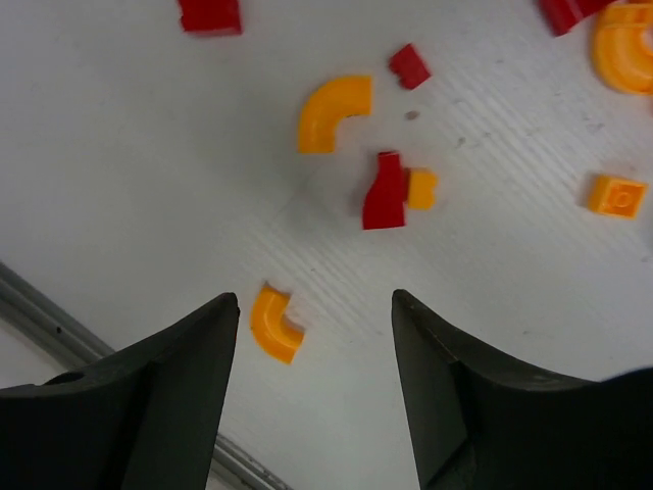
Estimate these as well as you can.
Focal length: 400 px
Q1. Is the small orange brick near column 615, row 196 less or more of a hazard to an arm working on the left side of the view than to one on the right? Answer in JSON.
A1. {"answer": "less"}

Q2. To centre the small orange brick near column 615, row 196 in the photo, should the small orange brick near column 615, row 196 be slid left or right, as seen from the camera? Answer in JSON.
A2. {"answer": "left"}

